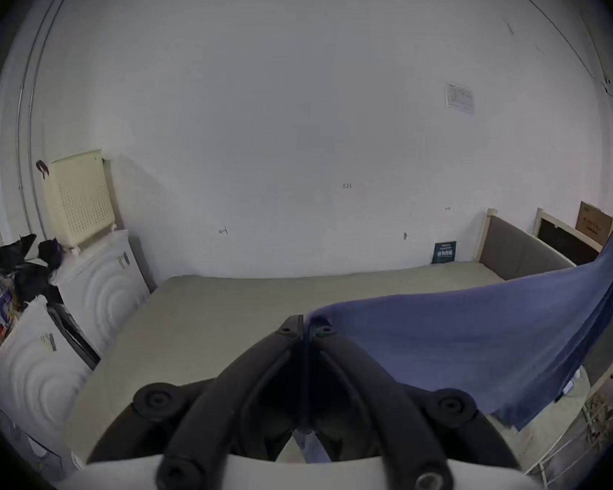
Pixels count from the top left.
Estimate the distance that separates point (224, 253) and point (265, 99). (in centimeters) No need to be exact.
My estimate is 81 cm.

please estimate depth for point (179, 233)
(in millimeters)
The depth is 1040 mm.

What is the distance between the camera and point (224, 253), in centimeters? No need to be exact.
Maybe 109 cm.

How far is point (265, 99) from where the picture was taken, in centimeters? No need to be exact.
Around 77 cm.

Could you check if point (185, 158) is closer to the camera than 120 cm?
yes

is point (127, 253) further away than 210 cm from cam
no

